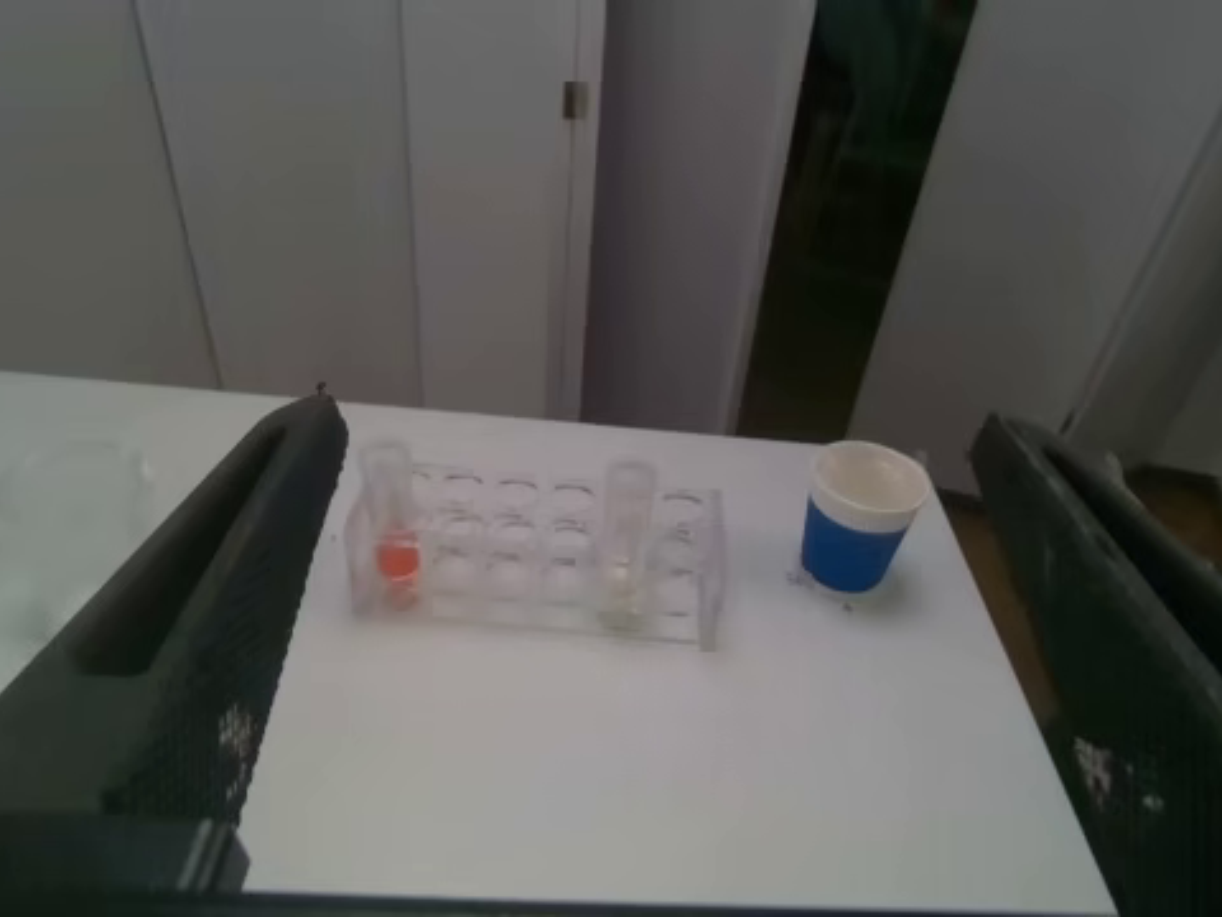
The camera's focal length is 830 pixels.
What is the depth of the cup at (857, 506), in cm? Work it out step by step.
Physical span ≈ 10.1 cm
Endpoints: (820, 581), (886, 449)
Span in the image = √((886 − 820)² + (581 − 449)²) = 148 px
Depth = focal length × physical span / span in the image = 830 × 10.1 / 148 = 56.6 cm
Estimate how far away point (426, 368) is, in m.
1.496
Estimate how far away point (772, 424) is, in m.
2.046
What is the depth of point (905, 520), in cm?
53.2
